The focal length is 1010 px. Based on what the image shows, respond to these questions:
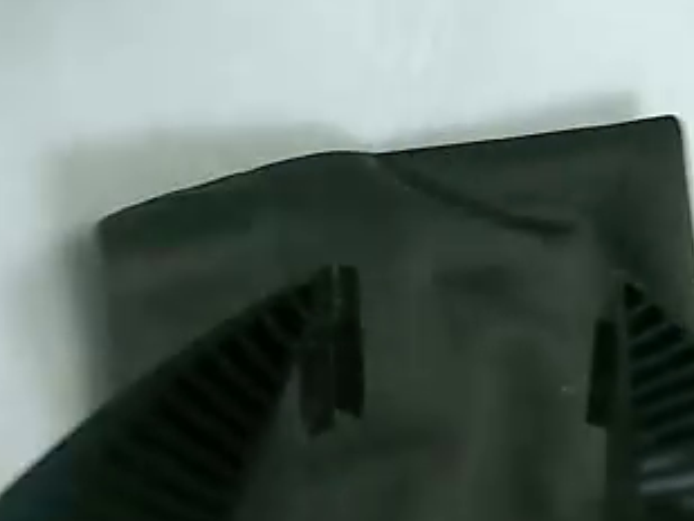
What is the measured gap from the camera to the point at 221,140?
0.827ft

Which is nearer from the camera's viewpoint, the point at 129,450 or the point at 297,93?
the point at 129,450

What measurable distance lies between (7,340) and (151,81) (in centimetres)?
6.9

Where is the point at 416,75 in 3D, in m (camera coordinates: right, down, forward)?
(0.018, -0.048, 0.258)

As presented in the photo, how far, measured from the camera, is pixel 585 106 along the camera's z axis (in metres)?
0.27

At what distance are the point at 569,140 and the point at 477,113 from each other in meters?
0.03

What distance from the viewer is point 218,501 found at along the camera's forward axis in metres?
0.10

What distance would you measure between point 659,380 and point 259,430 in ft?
0.14

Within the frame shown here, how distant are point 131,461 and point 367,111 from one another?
0.17 metres

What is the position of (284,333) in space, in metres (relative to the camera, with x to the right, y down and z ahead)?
(-0.007, 0.009, 0.122)

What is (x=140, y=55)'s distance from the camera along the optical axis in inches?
9.75

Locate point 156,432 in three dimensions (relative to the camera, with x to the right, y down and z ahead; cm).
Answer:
(-1.9, 1.7, 10.4)

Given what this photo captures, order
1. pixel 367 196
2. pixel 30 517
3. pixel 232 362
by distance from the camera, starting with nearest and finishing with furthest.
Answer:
1. pixel 30 517
2. pixel 232 362
3. pixel 367 196

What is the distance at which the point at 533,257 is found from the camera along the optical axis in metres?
0.25

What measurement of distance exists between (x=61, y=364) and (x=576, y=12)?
0.519 ft

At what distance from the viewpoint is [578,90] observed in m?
0.27

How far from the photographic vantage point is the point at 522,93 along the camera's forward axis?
0.863 ft

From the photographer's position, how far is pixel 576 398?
0.829ft

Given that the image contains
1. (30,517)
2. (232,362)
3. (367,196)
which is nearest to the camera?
(30,517)

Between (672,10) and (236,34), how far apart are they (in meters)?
0.12

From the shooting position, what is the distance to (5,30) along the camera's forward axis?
24.2cm

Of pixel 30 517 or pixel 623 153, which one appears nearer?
pixel 30 517

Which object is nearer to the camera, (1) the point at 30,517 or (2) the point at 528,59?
(1) the point at 30,517
